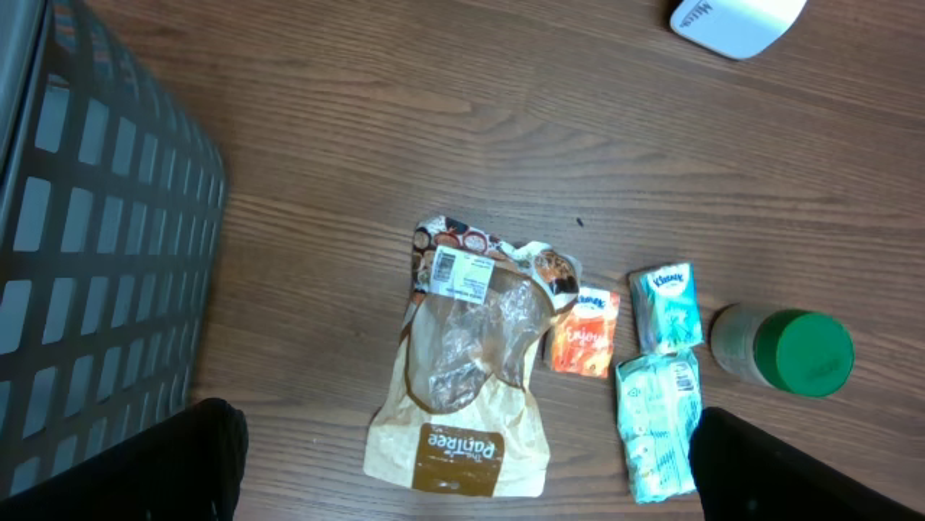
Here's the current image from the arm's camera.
To slide the green lid toward the centre of the photo, which side of it should you push on, left or right?
Answer:
Right
To set a cup down as far from the green lid as possible, which side of the image should it go on, right or left?
Answer:
Left
